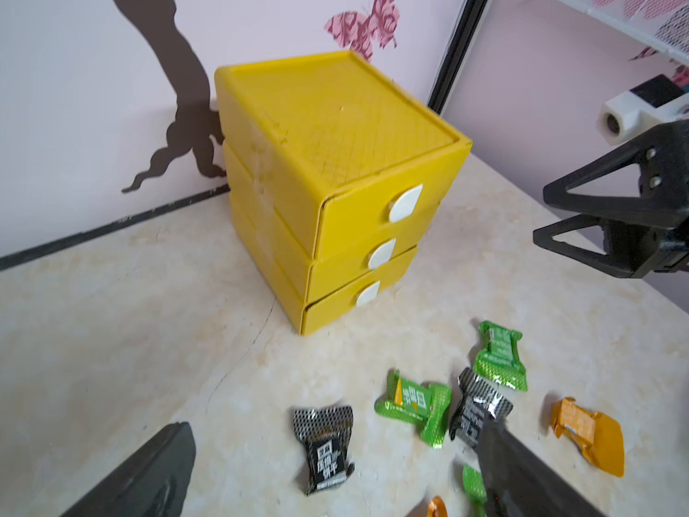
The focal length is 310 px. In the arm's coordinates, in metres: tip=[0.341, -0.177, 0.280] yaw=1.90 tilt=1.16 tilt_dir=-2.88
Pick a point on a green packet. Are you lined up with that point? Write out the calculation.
Green packet: at (498, 364)
Spot straight below the gripper: (292, 506)
Offset right in the picture ≈ 0.263 m
Offset up in the picture ≈ 0.142 m
Picture right, in the arm's axes = (cos(yaw), sin(yaw)) = (cos(1.90), sin(1.90)) = (-0.323, 0.946)
Picture up, in the arm's axes = (-sin(yaw), cos(yaw)) = (-0.946, -0.323)
Move = offset right * picture right + offset up * picture up = 0.263 * (-0.323, 0.946) + 0.142 * (-0.946, -0.323) = (-0.219, 0.203) m
Goal = tip + move = (0.341, -0.177) + (-0.219, 0.203) = (0.122, 0.026) m
Distance to move = sqrt((-0.219)^2 + 0.203^2) = 0.299 m
Lined up (within 0.02 m)? 0.299 >= 0.02, so no
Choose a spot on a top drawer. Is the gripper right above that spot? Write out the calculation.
Top drawer: at (354, 158)
Spot straight below the gripper: (292, 506)
Offset right in the picture ≈ 0.029 m
Offset up in the picture ≈ 0.213 m
Picture right, in the arm's axes = (cos(yaw), sin(yaw)) = (cos(1.90), sin(1.90)) = (-0.323, 0.946)
Picture up, in the arm's axes = (-sin(yaw), cos(yaw)) = (-0.946, -0.323)
Move = offset right * picture right + offset up * picture up = 0.029 * (-0.323, 0.946) + 0.213 * (-0.946, -0.323) = (-0.211, -0.041) m
Goal = tip + move = (0.341, -0.177) + (-0.211, -0.041) = (0.130, -0.218) m
Distance to move = sqrt((-0.211)^2 + (-0.041)^2) = 0.215 m
Lined up (within 0.02 m)? 0.215 >= 0.02, so no
